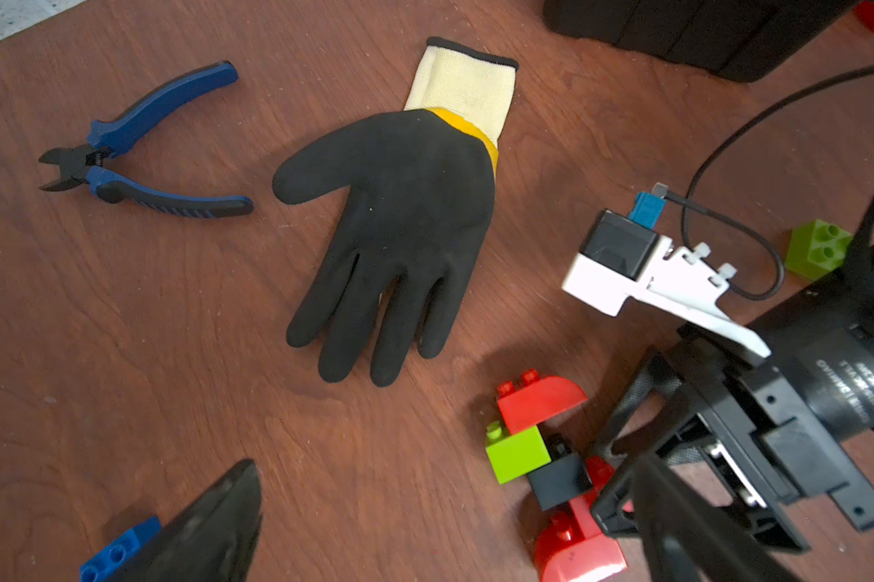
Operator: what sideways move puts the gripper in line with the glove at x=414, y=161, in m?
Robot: 0.025 m to the left
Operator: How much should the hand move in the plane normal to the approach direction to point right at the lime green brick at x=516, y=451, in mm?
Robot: 37 mm to the right / 101 mm down
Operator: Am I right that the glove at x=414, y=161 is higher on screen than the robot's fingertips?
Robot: yes
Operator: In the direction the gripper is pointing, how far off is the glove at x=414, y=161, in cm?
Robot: ~20.8 cm
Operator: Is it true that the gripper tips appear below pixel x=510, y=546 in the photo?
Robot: no
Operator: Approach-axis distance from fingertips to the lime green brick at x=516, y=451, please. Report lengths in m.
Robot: ~0.081 m
